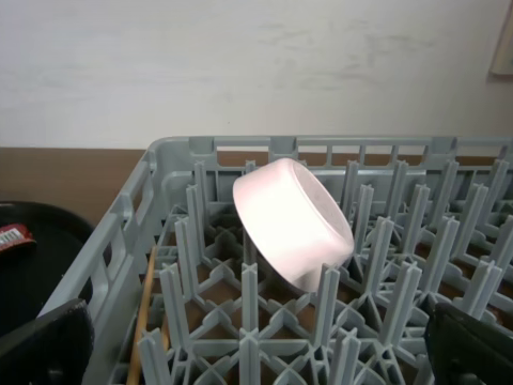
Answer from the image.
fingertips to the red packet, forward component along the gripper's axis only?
26.3 centimeters.
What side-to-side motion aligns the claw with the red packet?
Left: 27.9 centimeters.
